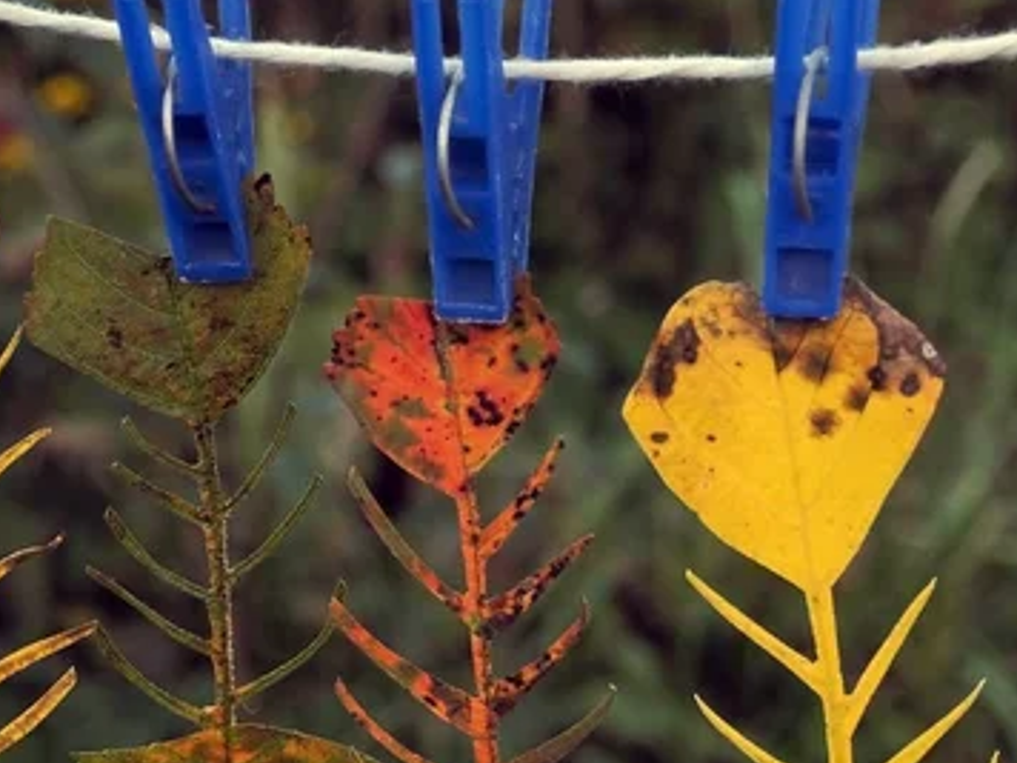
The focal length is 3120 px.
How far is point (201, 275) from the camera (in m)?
0.388
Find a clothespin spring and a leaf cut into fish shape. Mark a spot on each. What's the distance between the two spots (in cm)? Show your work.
Clothespin spring: at (807, 130), depth ≈ 36.2 cm
Leaf cut into fish shape: at (807, 521), depth ≈ 37.2 cm
Offset in the image plane ≈ 4.5 cm
Depth offset = 37.2 - 36.2 = 1.0 cm
Total distance = √(offset in the image plane² + depth offset²) = √(4.5² + 1.0²) = 4.6 cm
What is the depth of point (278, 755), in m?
0.402
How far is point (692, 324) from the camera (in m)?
0.372
